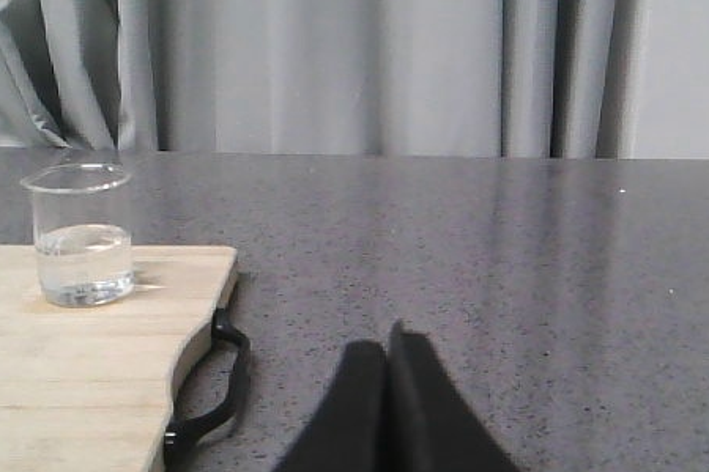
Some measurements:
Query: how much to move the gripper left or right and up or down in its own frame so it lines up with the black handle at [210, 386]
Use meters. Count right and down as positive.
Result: -0.079, 0.135
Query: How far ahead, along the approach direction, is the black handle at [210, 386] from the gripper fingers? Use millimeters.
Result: 194
